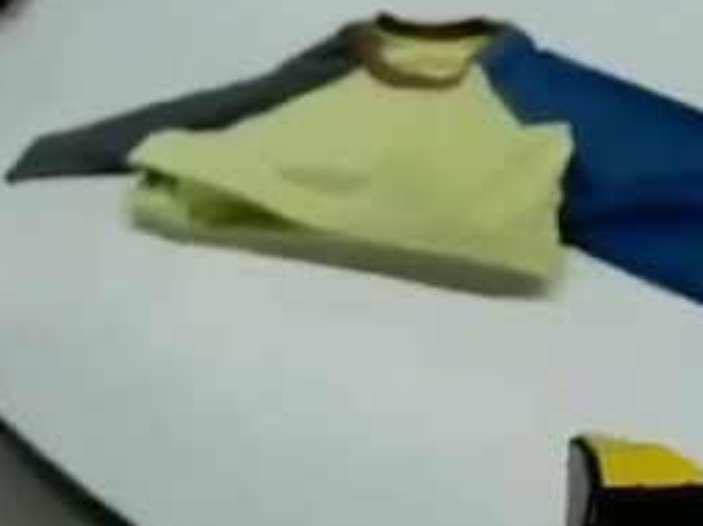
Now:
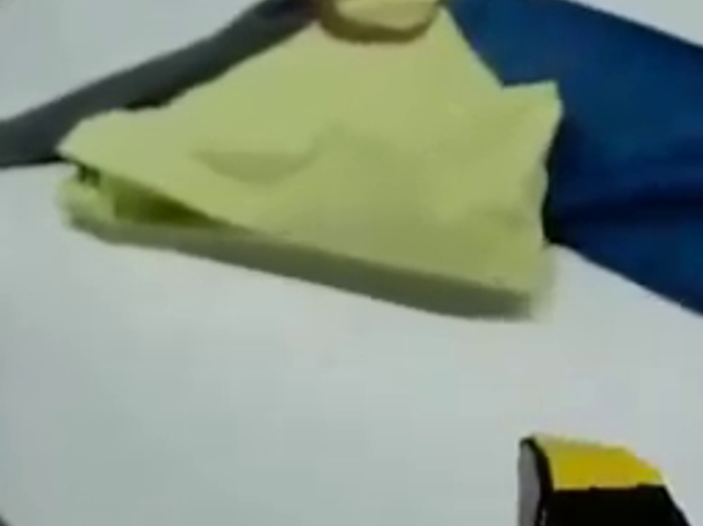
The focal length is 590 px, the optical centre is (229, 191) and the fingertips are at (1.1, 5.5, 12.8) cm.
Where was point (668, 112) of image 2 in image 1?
[657, 150]
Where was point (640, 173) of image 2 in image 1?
[637, 192]
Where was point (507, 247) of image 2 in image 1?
[527, 246]
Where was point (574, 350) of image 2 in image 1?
[584, 326]
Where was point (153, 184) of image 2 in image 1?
[238, 191]
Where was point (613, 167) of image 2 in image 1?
[614, 188]
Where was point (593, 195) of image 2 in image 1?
[598, 207]
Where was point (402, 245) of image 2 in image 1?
[441, 243]
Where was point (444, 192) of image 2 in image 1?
[476, 205]
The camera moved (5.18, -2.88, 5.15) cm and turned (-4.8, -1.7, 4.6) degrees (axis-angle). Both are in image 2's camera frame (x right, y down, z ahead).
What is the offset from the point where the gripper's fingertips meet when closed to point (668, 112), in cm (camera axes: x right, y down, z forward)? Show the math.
Same point in image 1: (657, 150)
Lens distortion: large, but it has little effect on this depth
With the camera's turn undone = (657, 150) rotated by (4.8, 1.7, -4.6) degrees = (683, 62)
Shift in y = 62 - 112 = -50 px
Pixels from centre = 62 - 191 = -129 px
Depth = (focal length * move down - pixels from centre * move ahead) / shift = (590 * (-2.88) - (-129) * 5.15) / (-50) = (-1699.2 - (-664.35)) / (-50) = -1034.85 / (-50) = 20.7 cm
Right of the camera ≈ 19.5 cm
Down from the camera ≈ -3.5 cm
From the fingertips = (right, down, depth) - fingertips = (19.5, -3.5, 20.7) - (1.1, 5.5, 12.8) = (18.4, -9.0, 7.9) cm
Between the fingers? no
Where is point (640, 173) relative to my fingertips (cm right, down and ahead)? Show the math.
Same point in image 1: (637, 192)
Lens distortion: large, but it has little effect on this depth
With the camera's turn undone = (637, 192) rotated by (4.8, 1.7, -4.6) degrees = (663, 108)
Shift in y = 108 - 173 = -65 px
Pixels from centre = 108 - 191 = -83 px
Depth = (focal length * move down - pixels from centre * move ahead) / shift = (590 * (-2.88) - (-83) * 5.15) / (-65) = (-1699.2 - (-427.45)) / (-65) = -1271.75 / (-65) = 19.6 cm
Right of the camera ≈ 16.6 cm
Down from the camera ≈ -0.7 cm
From the fingertips = (right, down, depth) - fingertips = (16.6, -0.7, 19.6) - (1.1, 5.5, 12.8) = (15.5, -6.2, 6.8) cm
Between the fingers? no
